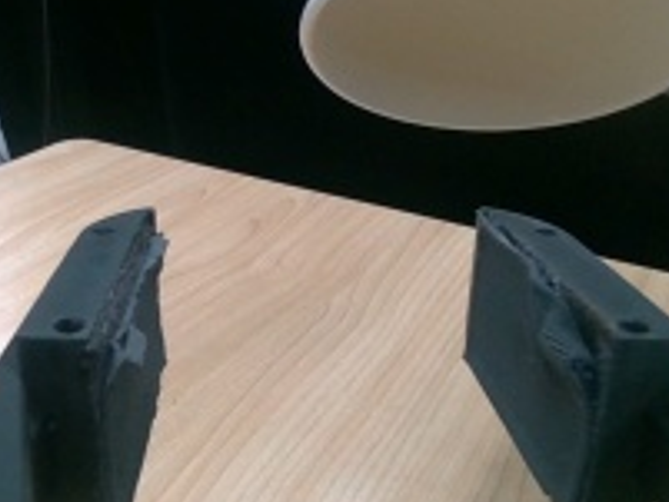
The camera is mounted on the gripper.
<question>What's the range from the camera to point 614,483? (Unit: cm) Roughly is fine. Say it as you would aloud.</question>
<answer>Eight centimetres.</answer>
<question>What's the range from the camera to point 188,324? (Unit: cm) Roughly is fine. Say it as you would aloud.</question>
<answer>Thirty-eight centimetres.</answer>
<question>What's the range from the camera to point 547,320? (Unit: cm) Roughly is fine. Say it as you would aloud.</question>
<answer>Nine centimetres.</answer>
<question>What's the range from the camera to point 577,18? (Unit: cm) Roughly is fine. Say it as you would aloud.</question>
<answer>Seventeen centimetres.</answer>
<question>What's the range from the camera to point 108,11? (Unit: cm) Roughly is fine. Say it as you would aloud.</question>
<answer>One hundred thirty-two centimetres.</answer>
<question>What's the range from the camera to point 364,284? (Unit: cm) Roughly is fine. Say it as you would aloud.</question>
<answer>Forty-two centimetres.</answer>
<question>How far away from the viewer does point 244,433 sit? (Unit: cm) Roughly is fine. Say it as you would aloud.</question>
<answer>Thirty-one centimetres.</answer>
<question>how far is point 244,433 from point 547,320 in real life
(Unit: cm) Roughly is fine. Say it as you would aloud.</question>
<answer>Twenty-four centimetres.</answer>
